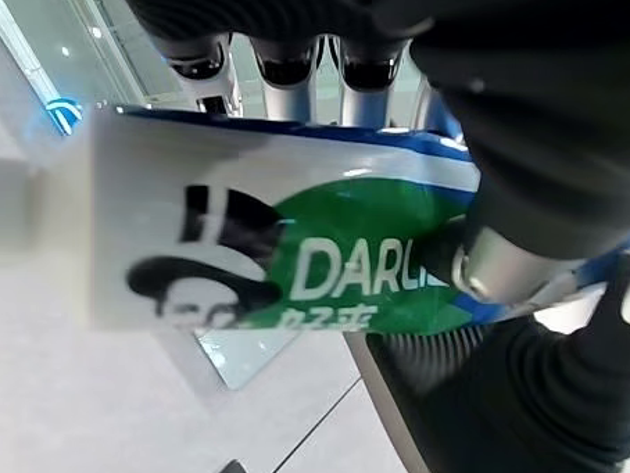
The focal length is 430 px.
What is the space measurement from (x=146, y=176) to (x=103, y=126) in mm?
12

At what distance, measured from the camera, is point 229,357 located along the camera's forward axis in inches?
26.59

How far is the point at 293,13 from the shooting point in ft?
0.248

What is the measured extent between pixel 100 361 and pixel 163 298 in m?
0.520

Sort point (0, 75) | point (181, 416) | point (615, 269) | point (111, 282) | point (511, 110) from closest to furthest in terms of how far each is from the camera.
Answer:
point (511, 110)
point (111, 282)
point (615, 269)
point (0, 75)
point (181, 416)

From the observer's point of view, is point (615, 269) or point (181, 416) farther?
point (181, 416)

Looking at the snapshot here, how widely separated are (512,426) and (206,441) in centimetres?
64.1

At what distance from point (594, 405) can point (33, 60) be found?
20.36 inches

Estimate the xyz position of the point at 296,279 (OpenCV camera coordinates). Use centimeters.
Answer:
(-0.5, 1.1, 10.6)

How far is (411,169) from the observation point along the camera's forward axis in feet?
0.368

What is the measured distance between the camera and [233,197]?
0.311ft

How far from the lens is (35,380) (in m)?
0.500

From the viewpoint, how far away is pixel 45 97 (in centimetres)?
44.3

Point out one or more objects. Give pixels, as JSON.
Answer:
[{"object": "tube", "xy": [301, 265]}]

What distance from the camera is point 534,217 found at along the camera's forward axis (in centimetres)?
7.4

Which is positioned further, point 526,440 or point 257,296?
point 526,440

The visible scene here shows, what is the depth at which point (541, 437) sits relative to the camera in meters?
0.139

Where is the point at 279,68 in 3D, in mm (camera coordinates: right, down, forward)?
(-10, -48, 123)
